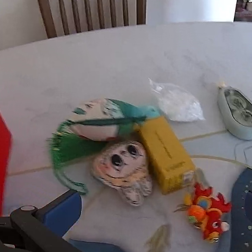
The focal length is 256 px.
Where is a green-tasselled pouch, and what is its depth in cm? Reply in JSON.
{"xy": [98, 125], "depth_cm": 22.2}
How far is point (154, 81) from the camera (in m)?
0.356
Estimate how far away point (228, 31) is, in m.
0.475
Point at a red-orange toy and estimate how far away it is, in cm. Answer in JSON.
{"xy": [205, 212], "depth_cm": 21.2}
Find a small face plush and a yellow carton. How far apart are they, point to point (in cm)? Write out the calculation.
Small face plush: at (122, 170), depth ≈ 21.5 cm
Yellow carton: at (166, 152), depth ≈ 23.2 cm
Offset across the image ≈ 4.0 cm
Depth offset = 23.2 − 21.5 = 1.7 cm
Total distance = √(offset across the image² + depth offset²) = √(4.0² + 1.7²) = 4.3 cm
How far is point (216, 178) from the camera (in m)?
0.252
